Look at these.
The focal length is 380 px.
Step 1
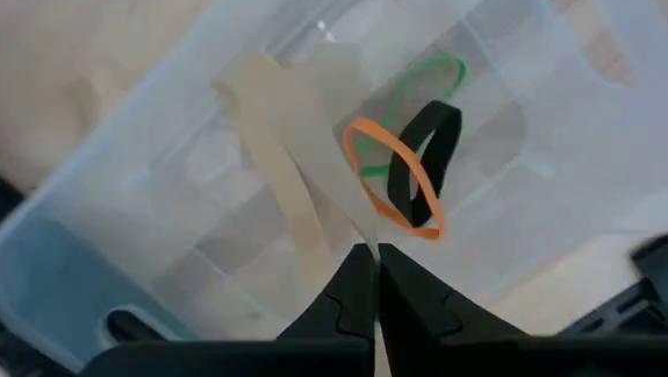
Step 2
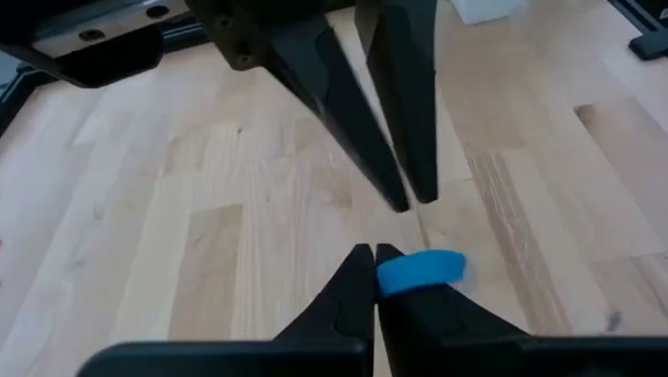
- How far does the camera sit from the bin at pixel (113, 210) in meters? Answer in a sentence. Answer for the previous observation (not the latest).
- It's roughly 0.193 m from the lens.
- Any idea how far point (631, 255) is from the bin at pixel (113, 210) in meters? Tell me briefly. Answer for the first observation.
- Straight line: 0.283 m.
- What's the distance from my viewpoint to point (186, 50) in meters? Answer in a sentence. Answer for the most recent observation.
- It's roughly 0.505 m from the lens.
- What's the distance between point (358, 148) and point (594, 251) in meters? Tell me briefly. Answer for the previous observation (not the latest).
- Around 0.147 m, point to point.
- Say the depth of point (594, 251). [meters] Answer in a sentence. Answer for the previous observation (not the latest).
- I'd estimate 0.208 m.
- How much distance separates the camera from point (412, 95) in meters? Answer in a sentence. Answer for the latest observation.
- That's 0.099 m.
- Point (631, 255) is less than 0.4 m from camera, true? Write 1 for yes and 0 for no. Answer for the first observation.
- 1
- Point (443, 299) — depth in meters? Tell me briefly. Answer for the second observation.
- About 0.070 m.
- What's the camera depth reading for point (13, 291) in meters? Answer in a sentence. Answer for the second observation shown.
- Point (13, 291) sits about 0.318 m away.
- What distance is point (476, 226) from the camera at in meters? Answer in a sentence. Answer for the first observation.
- That's 0.201 m.
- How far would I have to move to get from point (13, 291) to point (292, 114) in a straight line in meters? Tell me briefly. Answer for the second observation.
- Roughly 0.288 m in a straight line.
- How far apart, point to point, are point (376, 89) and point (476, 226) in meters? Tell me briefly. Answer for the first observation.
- Just about 0.091 m.
